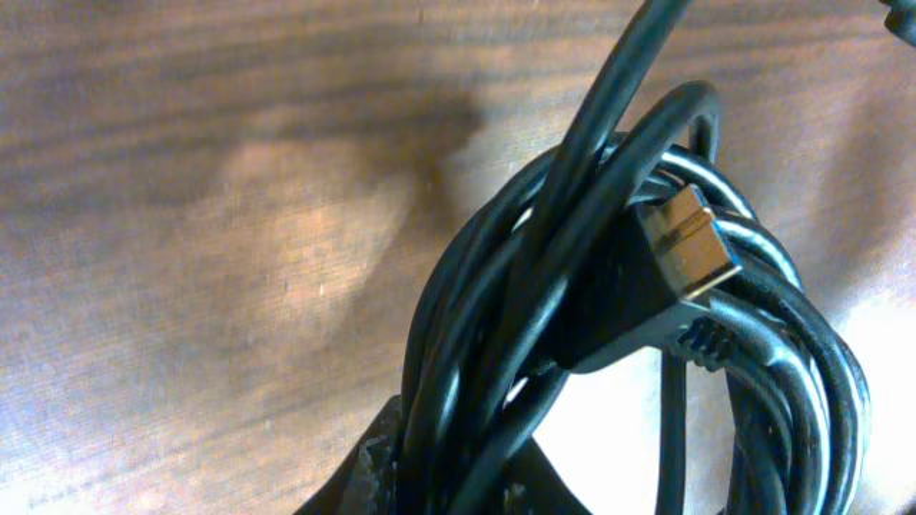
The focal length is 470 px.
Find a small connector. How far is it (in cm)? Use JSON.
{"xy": [663, 258], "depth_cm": 7.4}
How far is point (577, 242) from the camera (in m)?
0.076
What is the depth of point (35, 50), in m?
0.100
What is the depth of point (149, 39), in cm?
10.7
